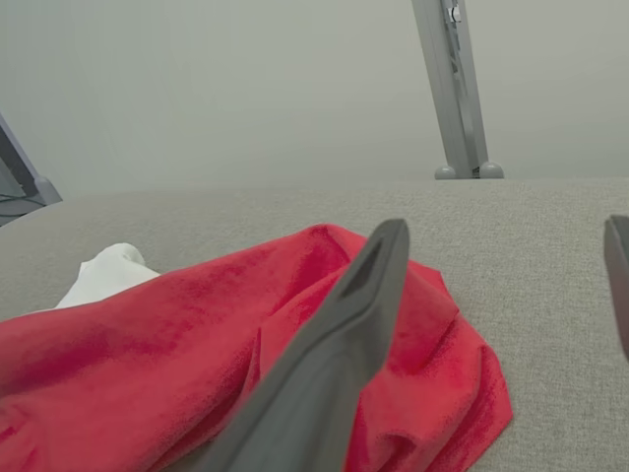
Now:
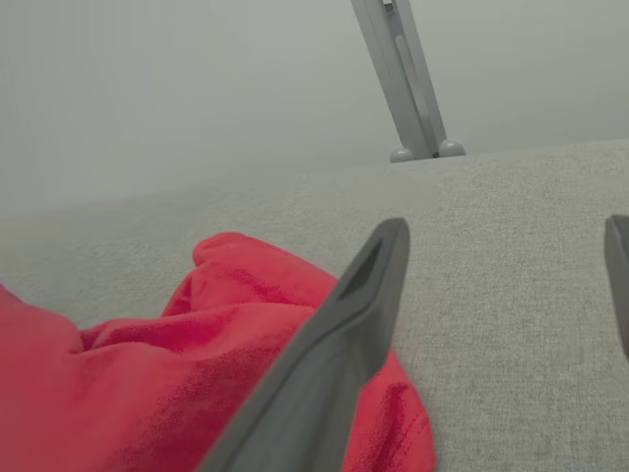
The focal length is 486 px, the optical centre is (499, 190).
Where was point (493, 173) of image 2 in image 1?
[542, 197]
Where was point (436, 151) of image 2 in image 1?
[477, 171]
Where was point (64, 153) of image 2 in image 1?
[135, 140]
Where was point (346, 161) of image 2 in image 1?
[394, 171]
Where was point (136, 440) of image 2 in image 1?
hidden
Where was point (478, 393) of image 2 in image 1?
[537, 368]
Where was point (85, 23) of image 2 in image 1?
[175, 28]
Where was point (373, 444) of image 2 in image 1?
[465, 393]
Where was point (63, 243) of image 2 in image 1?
[163, 223]
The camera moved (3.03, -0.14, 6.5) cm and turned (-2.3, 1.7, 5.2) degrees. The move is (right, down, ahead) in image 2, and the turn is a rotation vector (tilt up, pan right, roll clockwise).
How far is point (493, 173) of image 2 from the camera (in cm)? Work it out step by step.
In image 1: (542, 197)
Lens distortion: small
Corrected for the turn = (542, 197) rotated by (2.3, -1.7, -5.2) degrees = (527, 174)
Disparity in x = 527 - 493 = 34 px
Pixels from centre = 527 - 499 = 28 px
Depth = (focal length × move right - pixels from centre × move ahead) / disparity = (486 × 3.03 - 28 × 6.5) / 34 = (1472.58 - 182) / 34 = 1290.58 / 34 = 38.0 cm
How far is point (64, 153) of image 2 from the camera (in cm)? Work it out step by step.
In image 1: (135, 140)
Lens distortion: too large to triangulate
Depth by eye ≈ 85.0 cm
